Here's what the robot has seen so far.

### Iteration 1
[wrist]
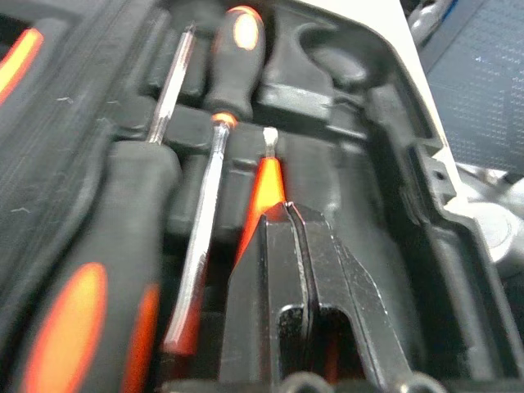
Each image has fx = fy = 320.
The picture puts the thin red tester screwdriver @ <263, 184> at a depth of 111 mm.
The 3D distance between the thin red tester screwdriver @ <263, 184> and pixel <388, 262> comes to 58 mm.
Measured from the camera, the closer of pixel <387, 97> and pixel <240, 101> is pixel <240, 101>.

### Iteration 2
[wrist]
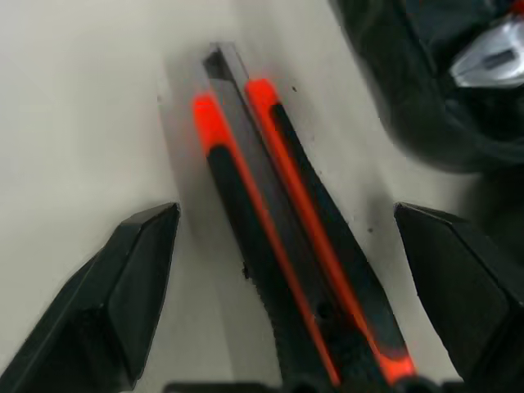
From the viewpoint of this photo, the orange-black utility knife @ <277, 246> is 88 mm away.
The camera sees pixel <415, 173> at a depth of 116 mm.
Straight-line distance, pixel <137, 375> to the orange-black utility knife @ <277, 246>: 44 mm.

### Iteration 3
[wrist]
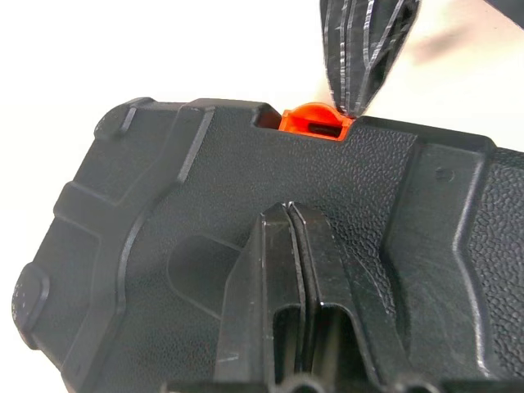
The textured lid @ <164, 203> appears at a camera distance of 148 mm.
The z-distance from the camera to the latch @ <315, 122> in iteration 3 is 133 mm.
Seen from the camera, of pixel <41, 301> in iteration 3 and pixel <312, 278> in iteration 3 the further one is pixel <41, 301> in iteration 3.
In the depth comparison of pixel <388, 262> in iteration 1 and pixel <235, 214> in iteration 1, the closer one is pixel <235, 214> in iteration 1.
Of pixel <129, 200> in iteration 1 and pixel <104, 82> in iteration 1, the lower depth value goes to pixel <129, 200> in iteration 1.
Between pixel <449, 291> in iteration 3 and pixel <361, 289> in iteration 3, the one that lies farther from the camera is pixel <449, 291> in iteration 3.
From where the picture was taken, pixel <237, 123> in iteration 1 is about 123 mm away.
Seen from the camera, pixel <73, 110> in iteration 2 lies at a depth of 102 mm.
